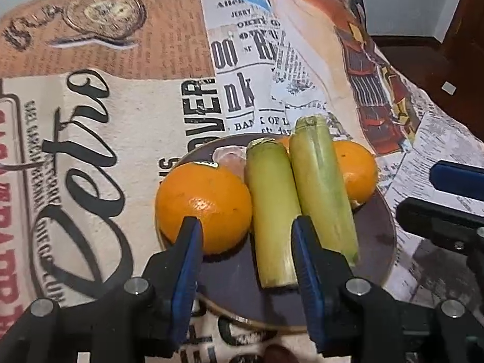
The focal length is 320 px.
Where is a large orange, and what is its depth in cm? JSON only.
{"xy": [204, 207], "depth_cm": 19.7}
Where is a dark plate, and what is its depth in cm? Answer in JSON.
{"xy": [374, 251], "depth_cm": 23.3}
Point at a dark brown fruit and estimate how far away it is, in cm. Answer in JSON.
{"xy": [283, 361], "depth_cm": 17.0}
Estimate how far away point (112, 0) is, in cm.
43.8
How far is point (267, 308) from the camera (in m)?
0.190
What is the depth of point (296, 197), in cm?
22.5
